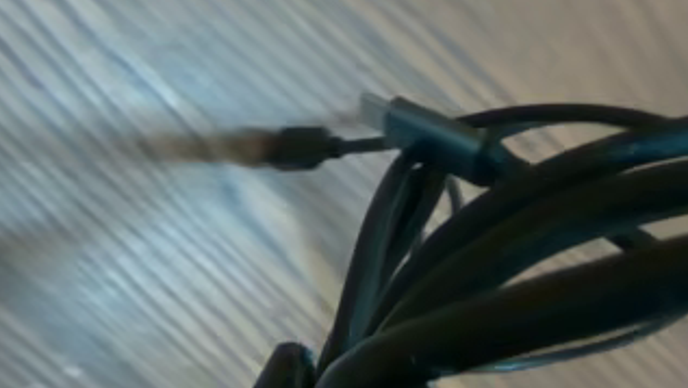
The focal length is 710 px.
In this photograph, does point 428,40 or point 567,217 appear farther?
point 428,40

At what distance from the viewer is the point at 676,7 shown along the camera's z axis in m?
0.362

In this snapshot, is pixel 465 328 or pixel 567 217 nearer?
pixel 465 328

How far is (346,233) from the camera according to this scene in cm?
26.4

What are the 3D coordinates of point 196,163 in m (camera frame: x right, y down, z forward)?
(-0.049, -0.010, 0.235)

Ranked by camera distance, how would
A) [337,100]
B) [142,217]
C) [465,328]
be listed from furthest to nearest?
[337,100], [142,217], [465,328]

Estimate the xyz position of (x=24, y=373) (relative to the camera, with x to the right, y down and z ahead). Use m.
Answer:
(-0.093, 0.052, 0.211)

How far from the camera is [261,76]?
24.5 centimetres

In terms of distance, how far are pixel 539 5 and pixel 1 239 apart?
237 mm

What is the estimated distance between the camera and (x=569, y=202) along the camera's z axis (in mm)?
89

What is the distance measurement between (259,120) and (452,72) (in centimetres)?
8.9

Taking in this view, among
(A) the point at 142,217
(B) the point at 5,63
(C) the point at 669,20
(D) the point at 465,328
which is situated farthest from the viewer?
(C) the point at 669,20

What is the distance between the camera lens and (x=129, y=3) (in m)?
0.222

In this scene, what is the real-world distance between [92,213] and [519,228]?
0.534ft

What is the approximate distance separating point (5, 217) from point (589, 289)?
0.610ft

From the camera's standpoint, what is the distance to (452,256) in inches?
3.61

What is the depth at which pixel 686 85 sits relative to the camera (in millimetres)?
366

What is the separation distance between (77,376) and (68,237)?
1.65 inches

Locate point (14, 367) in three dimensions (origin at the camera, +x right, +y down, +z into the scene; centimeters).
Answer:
(-9.5, 5.0, 21.0)

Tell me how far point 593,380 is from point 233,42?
0.227m

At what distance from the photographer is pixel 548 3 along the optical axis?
1.034 feet

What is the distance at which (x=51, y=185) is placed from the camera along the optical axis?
0.213m

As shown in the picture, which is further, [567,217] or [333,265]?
[333,265]
